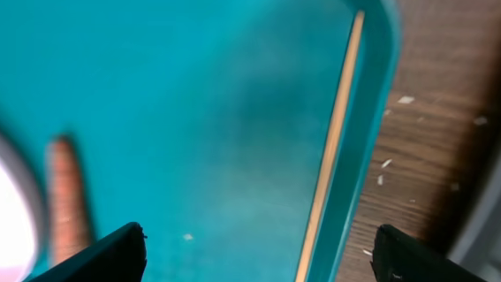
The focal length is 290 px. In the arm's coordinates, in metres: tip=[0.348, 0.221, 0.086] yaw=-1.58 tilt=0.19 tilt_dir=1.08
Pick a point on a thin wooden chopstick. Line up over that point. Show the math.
Thin wooden chopstick: at (344, 90)
Spot straight below the gripper: (283, 143)
Error right in the image ≈ 0.034 m
Error up in the image ≈ 0.034 m
Image right, in the arm's axes = (cos(yaw), sin(yaw)) = (cos(-1.58), sin(-1.58)) = (-0.009, -1.000)
Image up, in the arm's axes = (-sin(yaw), cos(yaw)) = (1.000, -0.009)
Move = error right * image right + error up * image up = 0.034 * (-0.009, -1.000) + 0.034 * (1.000, -0.009) = (0.034, -0.034) m
New position = tip + move = (0.348, 0.221) + (0.034, -0.034) = (0.382, 0.187) m
Length of the move = sqrt(0.034^2 + (-0.034)^2) = 0.048 m
Lined up to begin with (within 0.02 m)? 0.048 >= 0.02, so no
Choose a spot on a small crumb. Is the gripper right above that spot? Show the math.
Small crumb: at (406, 99)
Spot straight below the gripper: (283, 143)
Error right in the image ≈ 0.068 m
Error up in the image ≈ 0.031 m
Image right, in the arm's axes = (cos(yaw), sin(yaw)) = (cos(-1.58), sin(-1.58)) = (-0.009, -1.000)
Image up, in the arm's axes = (-sin(yaw), cos(yaw)) = (1.000, -0.009)
Move = error right * image right + error up * image up = 0.068 * (-0.009, -1.000) + 0.031 * (1.000, -0.009) = (0.030, -0.068) m
New position = tip + move = (0.348, 0.221) + (0.030, -0.068) = (0.378, 0.153) m
Length of the move = sqrt(0.030^2 + (-0.068)^2) = 0.074 m
Lined up (within 0.02 m)? 0.074 >= 0.02, so no
